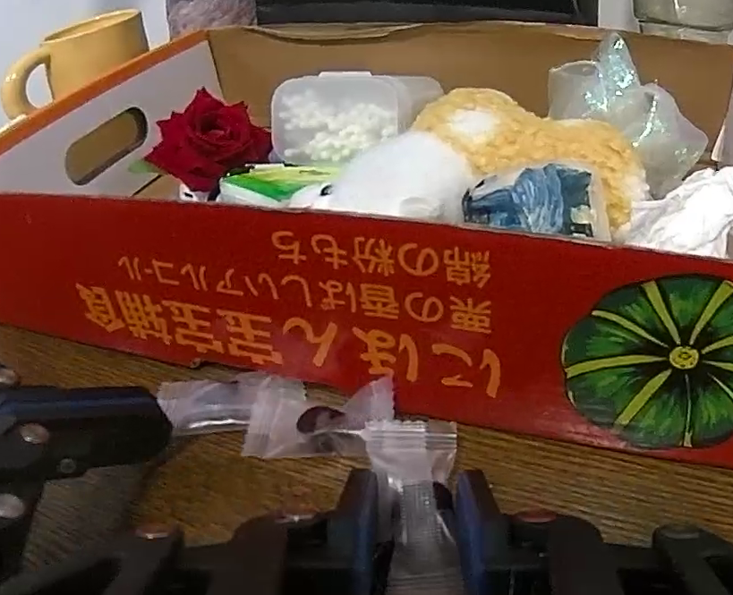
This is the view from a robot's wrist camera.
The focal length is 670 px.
| greater camera distance (the dark sweet located at (307, 426), pixel (487, 40)) | pixel (487, 40) |
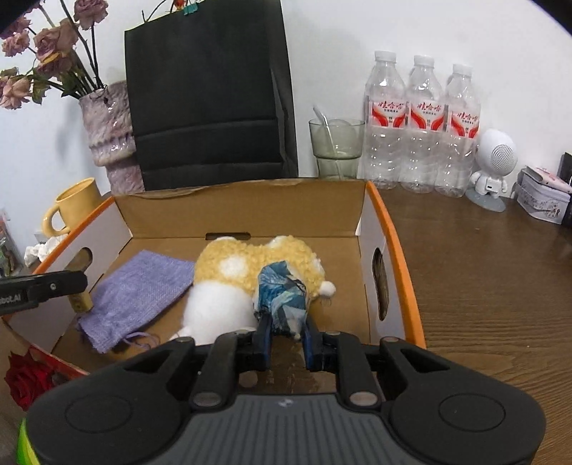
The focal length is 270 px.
| greater camera distance (the crumpled blue-and-white wrapper located at (282, 297), the yellow-and-white plush toy located at (247, 265)) | yellow-and-white plush toy |
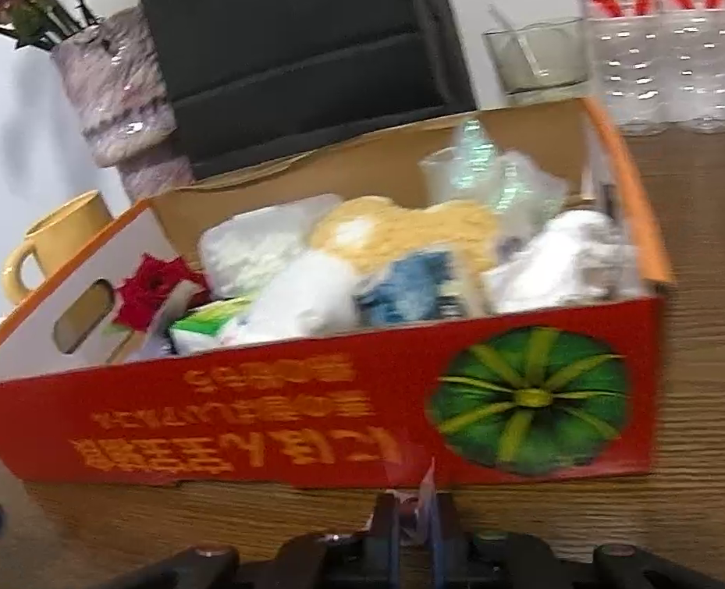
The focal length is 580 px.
| greater camera distance (pixel (655, 491), pixel (137, 125)) | pixel (137, 125) |
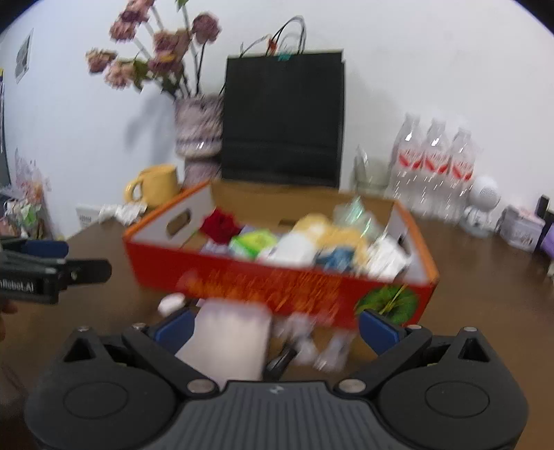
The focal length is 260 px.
| greater camera distance (pixel (186, 154), the pale pink pack located at (230, 340)) | pixel (186, 154) |
